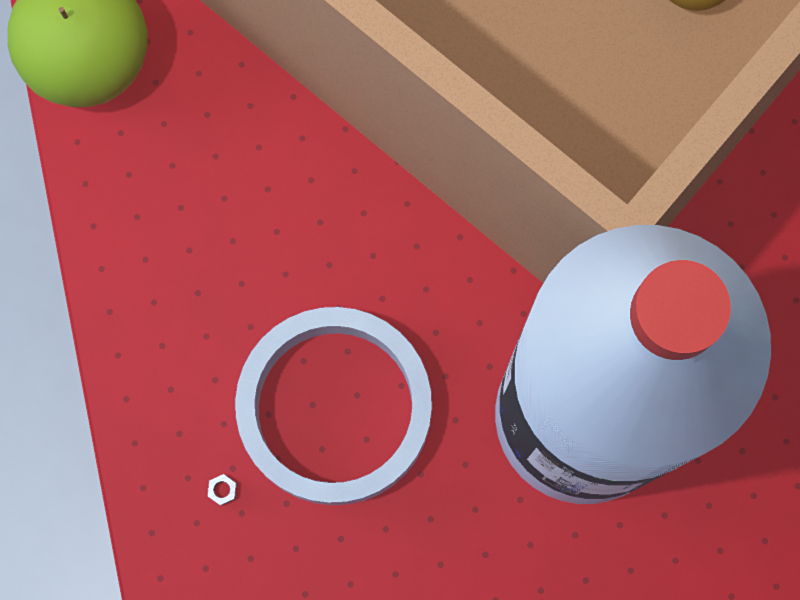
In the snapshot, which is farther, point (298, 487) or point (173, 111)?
point (173, 111)

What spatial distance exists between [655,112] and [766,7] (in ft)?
0.265

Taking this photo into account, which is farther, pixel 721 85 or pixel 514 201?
pixel 721 85

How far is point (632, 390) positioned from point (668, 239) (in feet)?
0.206

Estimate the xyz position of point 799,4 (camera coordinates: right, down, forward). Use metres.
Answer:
(0.165, -0.122, 0.713)

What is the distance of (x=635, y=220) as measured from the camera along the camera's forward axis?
2.289 feet

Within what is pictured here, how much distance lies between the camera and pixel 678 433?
1.978ft

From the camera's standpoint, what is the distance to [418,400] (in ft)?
2.729

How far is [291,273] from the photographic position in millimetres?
867

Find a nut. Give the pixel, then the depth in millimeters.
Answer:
(218, 481), 843 millimeters

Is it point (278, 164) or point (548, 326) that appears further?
point (278, 164)

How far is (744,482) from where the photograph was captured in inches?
33.40

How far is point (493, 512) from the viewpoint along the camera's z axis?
846mm

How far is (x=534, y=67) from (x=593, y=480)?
0.260 m

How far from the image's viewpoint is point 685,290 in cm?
54.9

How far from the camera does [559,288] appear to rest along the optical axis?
618 millimetres

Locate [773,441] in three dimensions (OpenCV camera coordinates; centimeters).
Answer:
(18.4, 7.0, 85.2)

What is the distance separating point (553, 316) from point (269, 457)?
0.832 feet
